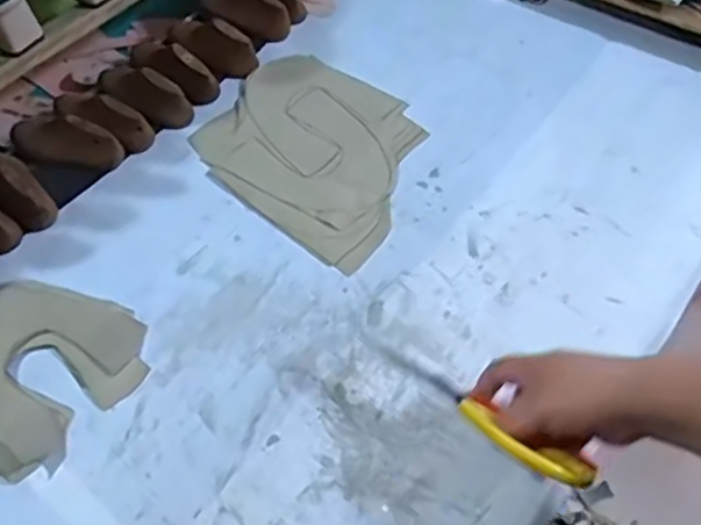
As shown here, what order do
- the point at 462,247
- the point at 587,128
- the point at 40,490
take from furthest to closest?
the point at 587,128 → the point at 462,247 → the point at 40,490

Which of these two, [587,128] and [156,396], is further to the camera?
[587,128]

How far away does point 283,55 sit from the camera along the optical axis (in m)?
0.939

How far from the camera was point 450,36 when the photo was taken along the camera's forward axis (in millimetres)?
966

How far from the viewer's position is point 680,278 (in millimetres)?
777

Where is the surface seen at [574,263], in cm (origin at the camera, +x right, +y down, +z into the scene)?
(22.2, 0.0, 76.6)

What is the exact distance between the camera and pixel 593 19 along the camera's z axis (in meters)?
0.961

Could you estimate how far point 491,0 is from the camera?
100.1cm

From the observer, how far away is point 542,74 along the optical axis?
922 millimetres

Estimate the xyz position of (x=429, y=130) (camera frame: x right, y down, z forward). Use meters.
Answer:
(0.090, -0.151, 0.863)

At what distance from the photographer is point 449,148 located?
2.798 feet

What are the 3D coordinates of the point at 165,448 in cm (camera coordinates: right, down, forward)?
(-16.3, 16.3, 66.5)

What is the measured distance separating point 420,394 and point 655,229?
0.314m

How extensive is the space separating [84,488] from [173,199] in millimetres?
318

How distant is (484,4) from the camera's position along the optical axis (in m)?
1.000

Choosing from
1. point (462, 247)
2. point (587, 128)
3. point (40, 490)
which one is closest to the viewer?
point (40, 490)

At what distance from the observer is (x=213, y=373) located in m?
0.700

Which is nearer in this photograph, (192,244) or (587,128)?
(192,244)

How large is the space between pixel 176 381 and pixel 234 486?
0.376 ft

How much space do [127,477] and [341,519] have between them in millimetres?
187

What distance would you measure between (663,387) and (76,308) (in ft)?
1.724

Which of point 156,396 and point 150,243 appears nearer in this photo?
point 156,396

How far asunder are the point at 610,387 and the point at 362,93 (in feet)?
1.625
